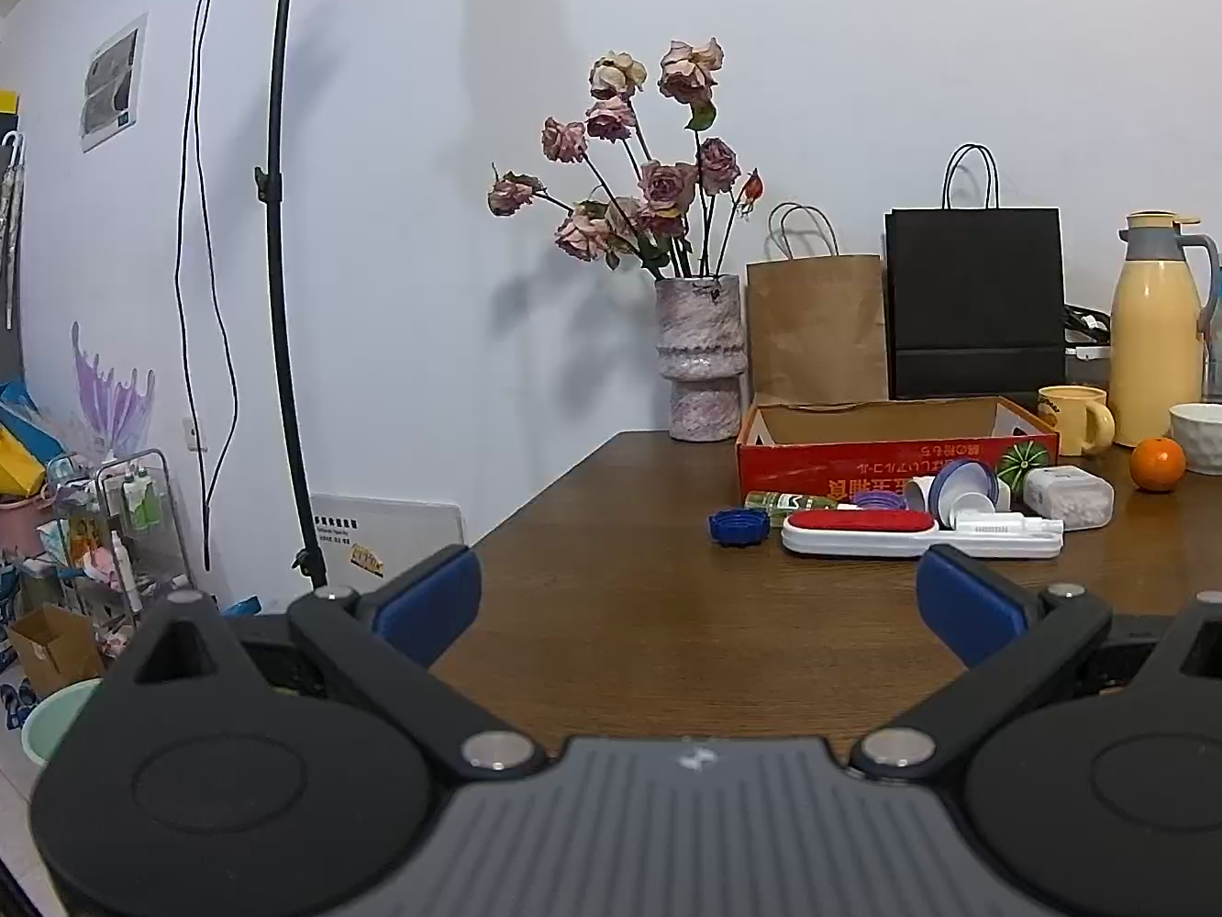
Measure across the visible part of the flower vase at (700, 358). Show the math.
Real size ≈ 12.7 cm
Opposite edges: (660, 361), (746, 356)
Apparent size = √((746 - 660)² + (361 - 356)²) = 86 px
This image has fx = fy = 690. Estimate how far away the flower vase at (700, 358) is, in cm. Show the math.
Distance from the camera = focal length · real size / apparent size = 690 · 12.7 / 86 = 101.9 cm
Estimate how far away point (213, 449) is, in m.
1.371
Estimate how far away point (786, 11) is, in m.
1.006
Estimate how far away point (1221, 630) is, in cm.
7.2
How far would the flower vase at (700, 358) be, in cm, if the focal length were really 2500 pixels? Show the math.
Distance from the camera = focal length · real size / apparent size = 2500 · 12.7 / 86 = 369.2 cm
